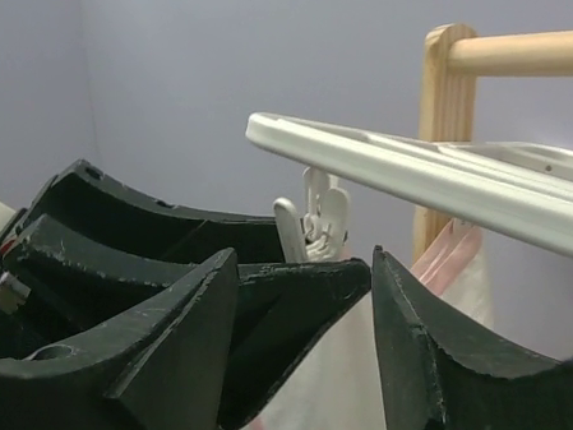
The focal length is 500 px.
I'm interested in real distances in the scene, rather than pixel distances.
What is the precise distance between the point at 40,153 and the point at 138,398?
84.1cm

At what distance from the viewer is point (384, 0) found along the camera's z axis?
0.541 metres

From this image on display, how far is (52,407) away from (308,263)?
14.5 centimetres

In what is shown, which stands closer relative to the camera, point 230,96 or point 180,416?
point 180,416

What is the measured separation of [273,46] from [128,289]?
1.767 feet

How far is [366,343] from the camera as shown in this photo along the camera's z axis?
30.2 cm

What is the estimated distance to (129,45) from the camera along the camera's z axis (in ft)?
2.649

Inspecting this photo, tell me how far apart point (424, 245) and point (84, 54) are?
714 mm

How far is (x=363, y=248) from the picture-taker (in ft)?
2.042

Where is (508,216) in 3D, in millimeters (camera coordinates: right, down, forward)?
(62, 0, 135)

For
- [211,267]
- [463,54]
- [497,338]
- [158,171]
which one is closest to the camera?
[497,338]

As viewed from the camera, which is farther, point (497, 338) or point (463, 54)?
point (463, 54)

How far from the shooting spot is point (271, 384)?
0.634 ft

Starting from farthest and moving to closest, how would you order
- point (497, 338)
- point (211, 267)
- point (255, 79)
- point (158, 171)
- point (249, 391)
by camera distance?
point (158, 171) > point (255, 79) > point (249, 391) > point (211, 267) > point (497, 338)

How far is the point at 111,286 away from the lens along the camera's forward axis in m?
0.158

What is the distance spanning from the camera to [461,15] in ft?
1.627

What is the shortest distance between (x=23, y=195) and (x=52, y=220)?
28.36 inches

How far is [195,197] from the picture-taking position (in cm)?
78.8

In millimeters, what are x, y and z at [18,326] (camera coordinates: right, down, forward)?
(-85, 35, 166)

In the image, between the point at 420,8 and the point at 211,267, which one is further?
the point at 420,8

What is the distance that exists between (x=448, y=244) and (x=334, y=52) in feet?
0.984

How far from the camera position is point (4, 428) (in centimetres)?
5.0

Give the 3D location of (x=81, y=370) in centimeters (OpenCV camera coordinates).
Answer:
(-2.5, 1.9, 6.3)
